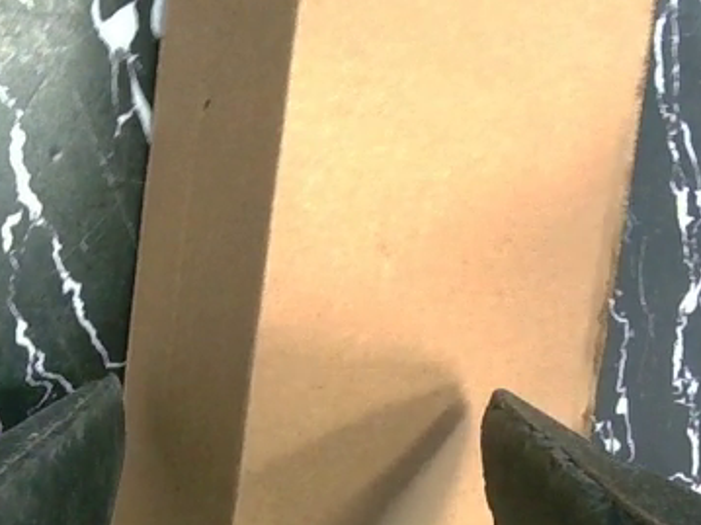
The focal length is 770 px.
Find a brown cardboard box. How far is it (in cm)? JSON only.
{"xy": [411, 18], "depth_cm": 12.8}
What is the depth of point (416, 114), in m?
0.132
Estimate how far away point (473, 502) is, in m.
0.159
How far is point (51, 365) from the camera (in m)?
0.156
